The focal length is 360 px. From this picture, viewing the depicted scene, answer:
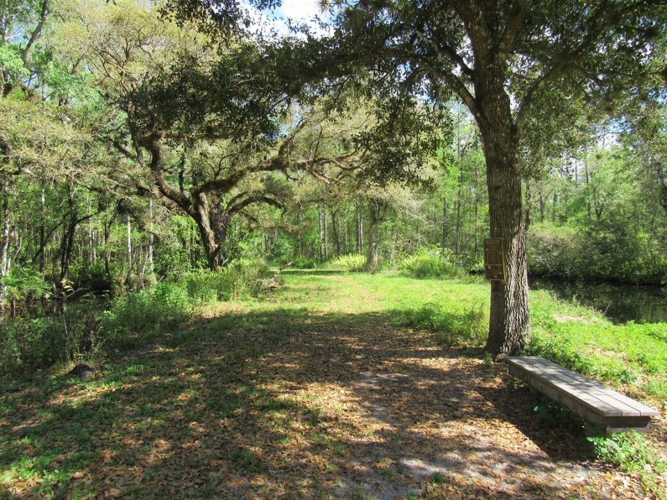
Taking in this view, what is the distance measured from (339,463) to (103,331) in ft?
18.8

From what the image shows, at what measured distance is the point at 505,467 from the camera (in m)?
2.98

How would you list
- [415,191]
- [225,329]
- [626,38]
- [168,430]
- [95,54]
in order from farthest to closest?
[415,191] > [95,54] > [225,329] > [626,38] > [168,430]

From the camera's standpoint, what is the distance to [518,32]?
19.0ft

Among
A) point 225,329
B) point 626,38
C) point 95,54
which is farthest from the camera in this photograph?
point 95,54

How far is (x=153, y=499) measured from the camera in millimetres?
2549

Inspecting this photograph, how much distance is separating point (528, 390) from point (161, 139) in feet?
37.7

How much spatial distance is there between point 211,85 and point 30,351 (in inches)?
200

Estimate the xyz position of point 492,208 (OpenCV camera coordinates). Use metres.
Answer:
(2.37, -0.62, 5.36)

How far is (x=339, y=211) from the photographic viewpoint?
35.5m

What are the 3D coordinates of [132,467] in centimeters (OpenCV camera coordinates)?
(-162, 176, 291)

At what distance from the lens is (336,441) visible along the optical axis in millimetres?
3354

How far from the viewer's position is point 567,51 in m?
5.20

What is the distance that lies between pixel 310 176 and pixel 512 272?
10.3m

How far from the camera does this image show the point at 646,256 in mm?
18781

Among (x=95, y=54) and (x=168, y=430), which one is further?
(x=95, y=54)

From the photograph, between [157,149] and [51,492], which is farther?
[157,149]

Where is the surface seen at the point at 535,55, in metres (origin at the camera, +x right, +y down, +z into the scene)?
(3.37, -3.26, 6.01)

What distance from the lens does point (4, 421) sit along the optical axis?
3770 millimetres

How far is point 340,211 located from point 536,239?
59.6 feet

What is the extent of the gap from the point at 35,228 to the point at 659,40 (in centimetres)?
2362

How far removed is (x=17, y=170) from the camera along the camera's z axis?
8.48m

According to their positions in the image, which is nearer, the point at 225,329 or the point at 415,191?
the point at 225,329
